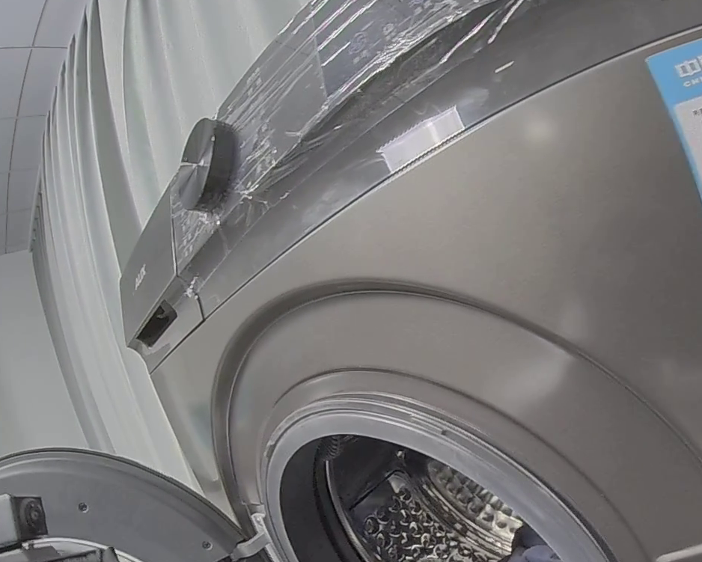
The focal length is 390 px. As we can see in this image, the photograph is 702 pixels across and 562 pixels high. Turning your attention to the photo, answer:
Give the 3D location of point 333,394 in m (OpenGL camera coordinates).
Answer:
(-0.012, -0.070, -0.239)

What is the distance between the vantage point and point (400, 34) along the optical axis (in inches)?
5.98

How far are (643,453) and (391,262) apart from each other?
0.137m

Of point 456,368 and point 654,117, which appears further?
point 456,368

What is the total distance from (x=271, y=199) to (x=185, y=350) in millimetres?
190

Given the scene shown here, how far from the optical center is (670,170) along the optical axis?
10.1cm

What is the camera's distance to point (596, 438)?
130mm

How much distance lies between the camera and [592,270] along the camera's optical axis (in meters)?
0.122

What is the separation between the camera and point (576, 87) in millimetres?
118

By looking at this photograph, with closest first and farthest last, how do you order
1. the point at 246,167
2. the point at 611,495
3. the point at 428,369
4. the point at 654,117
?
the point at 654,117 < the point at 611,495 < the point at 428,369 < the point at 246,167

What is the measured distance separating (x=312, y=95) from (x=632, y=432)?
20.8 centimetres

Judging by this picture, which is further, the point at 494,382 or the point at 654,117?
the point at 494,382

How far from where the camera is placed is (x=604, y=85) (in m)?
0.111

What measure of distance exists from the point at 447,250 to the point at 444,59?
0.251 ft

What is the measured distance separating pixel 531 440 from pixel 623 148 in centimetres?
12.7

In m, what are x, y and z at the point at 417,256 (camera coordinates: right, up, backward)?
(0.029, 0.011, -0.170)

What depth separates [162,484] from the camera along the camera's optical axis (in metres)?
0.341

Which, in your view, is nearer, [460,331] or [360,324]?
[460,331]

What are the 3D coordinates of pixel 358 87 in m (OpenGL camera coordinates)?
(0.001, 0.084, -0.168)

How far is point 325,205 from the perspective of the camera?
0.653 feet

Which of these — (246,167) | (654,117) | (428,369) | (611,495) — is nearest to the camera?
(654,117)

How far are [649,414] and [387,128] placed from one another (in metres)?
0.159

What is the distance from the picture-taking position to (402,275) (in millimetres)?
177
